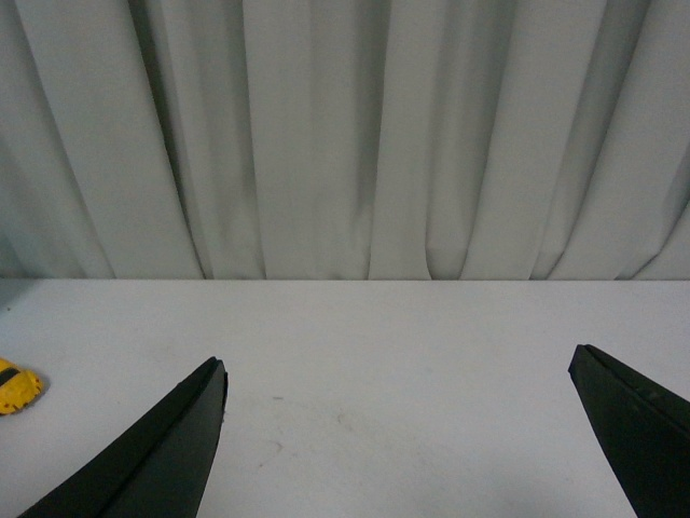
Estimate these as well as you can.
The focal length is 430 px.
Question: So how far away from us is point (146, 463) in this picture?
(A) 17 mm
(B) 66 mm
(C) 33 mm
Answer: (B) 66 mm

Question: Depth to point (150, 41), please.
(A) 83 mm
(B) 438 mm
(C) 145 mm
(D) 252 mm
Answer: (B) 438 mm

Question: If you measured straight from point (413, 59) to point (477, 295) with a ruler, what would you get?
(A) 191 mm
(B) 307 mm
Answer: (B) 307 mm

Question: Looking at this photo, what's the depth of point (477, 295)?
(A) 845 mm
(B) 572 mm
Answer: (B) 572 mm

Question: Taking depth into account, what's the distance between point (146, 463) and point (225, 67)?
(A) 135 mm
(B) 838 mm
(C) 456 mm
(D) 248 mm
Answer: (C) 456 mm

Question: How far off is point (419, 405) from whoever took this picture?
(A) 414 mm
(B) 776 mm
(C) 117 mm
(D) 220 mm
Answer: (A) 414 mm

Question: What is the direct line distance between point (150, 41) and point (419, 405)?
(A) 881 mm
(B) 3279 mm
(C) 1699 mm
(D) 456 mm
Answer: (D) 456 mm

